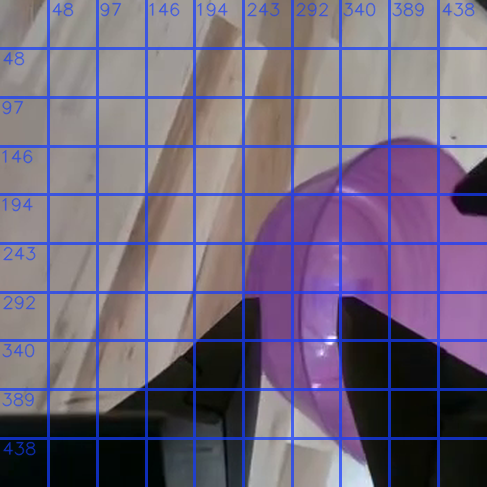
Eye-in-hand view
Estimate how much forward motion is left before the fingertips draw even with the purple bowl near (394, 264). roughly 0.088 m
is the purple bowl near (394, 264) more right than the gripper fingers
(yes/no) yes
